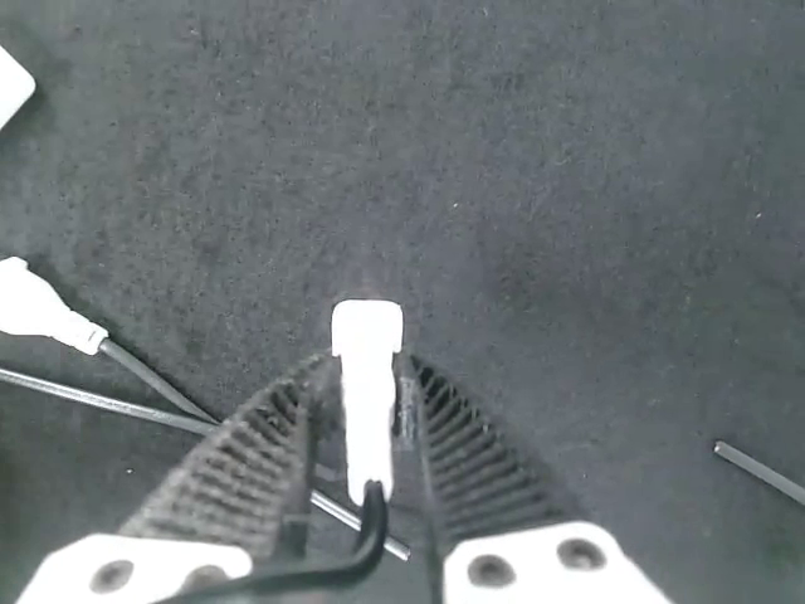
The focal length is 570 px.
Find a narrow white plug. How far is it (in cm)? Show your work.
Position in the image: (367, 326)
Opposite edges: (367, 301), (367, 480)
Size in the image = 480 - 301 = 179 px
Actual size ≈ 3.9 cm
Depth = focal length × actual size / size in the image = 570 × 3.9 / 179 = 12.4 cm
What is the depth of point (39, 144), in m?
0.188
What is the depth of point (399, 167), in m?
0.193
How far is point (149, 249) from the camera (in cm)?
19.3
